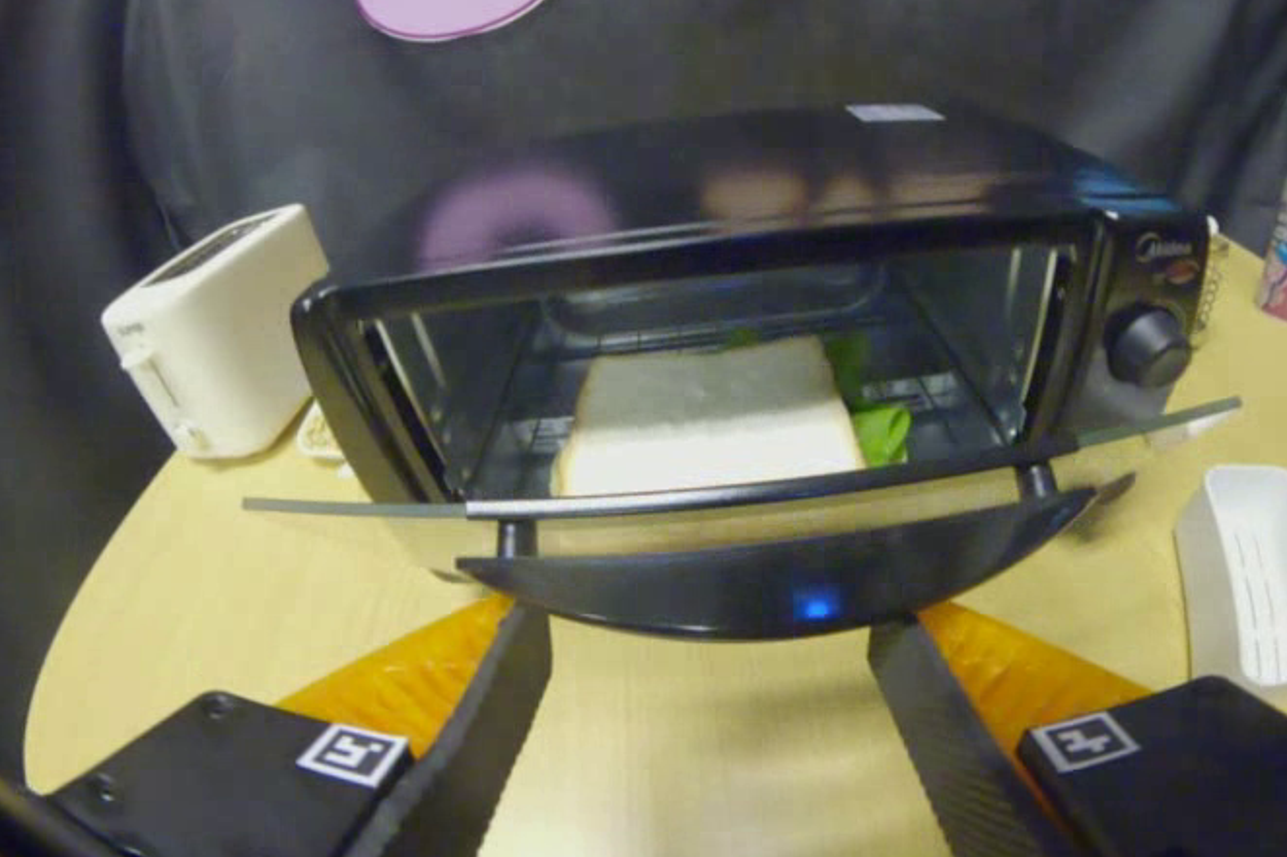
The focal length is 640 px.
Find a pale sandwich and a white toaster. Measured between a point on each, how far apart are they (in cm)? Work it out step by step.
Pale sandwich: pixel (710, 416), depth ~ 24.2 cm
White toaster: pixel (218, 329), depth ~ 35.7 cm
Offset across the image ~ 35.8 cm
Depth offset = 35.7 - 24.2 = 11.5 cm
Distance = sqrt(offset across the image**2 + depth offset**2) = sqrt(35.8**2 + 11.5**2) = 37.6 cm
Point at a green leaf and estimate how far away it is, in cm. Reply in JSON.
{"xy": [881, 426], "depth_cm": 22.8}
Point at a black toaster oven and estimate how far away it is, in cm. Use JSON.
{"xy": [798, 203], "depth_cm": 20.8}
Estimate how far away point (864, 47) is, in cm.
59.9
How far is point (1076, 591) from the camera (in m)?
0.252
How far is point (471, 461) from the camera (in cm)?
26.6
